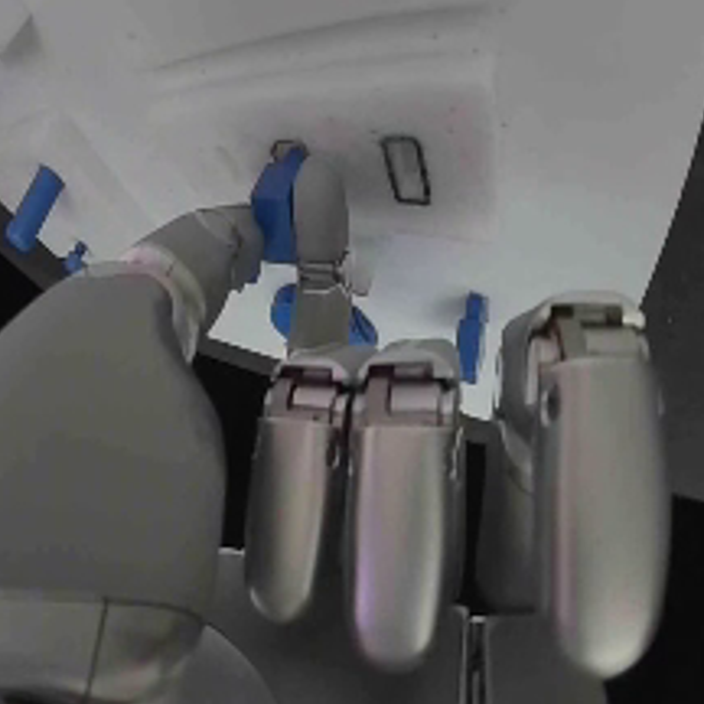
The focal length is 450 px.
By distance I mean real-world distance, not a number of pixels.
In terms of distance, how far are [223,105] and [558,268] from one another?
0.380ft

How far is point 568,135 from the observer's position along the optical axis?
10.4cm

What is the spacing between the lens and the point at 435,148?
4.42 inches

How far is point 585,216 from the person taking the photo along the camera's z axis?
0.122 metres

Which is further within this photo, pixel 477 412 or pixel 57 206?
pixel 477 412

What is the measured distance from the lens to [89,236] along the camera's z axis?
0.224 meters

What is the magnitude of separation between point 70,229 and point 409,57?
0.732ft

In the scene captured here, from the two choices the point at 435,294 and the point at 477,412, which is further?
the point at 477,412

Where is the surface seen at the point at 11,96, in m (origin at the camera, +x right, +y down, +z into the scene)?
(-0.156, -0.098, 0.154)

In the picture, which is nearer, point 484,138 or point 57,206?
point 484,138

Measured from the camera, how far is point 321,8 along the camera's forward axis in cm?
8.7

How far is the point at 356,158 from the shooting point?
12.5 cm

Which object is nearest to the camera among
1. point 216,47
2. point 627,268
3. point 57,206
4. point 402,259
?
point 216,47

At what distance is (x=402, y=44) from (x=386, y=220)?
51 mm

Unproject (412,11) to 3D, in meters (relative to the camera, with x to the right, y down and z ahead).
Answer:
(0.017, -0.060, 0.090)

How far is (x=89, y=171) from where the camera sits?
0.174m

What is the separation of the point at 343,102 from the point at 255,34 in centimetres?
2.7

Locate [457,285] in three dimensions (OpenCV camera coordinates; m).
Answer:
(0.041, -0.020, 0.172)

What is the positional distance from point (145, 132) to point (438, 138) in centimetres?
11.5

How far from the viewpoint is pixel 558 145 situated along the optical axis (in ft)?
0.350

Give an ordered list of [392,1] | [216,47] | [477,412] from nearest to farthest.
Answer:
1. [392,1]
2. [216,47]
3. [477,412]

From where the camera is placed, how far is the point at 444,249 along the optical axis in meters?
0.158

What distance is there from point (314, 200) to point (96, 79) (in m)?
0.098
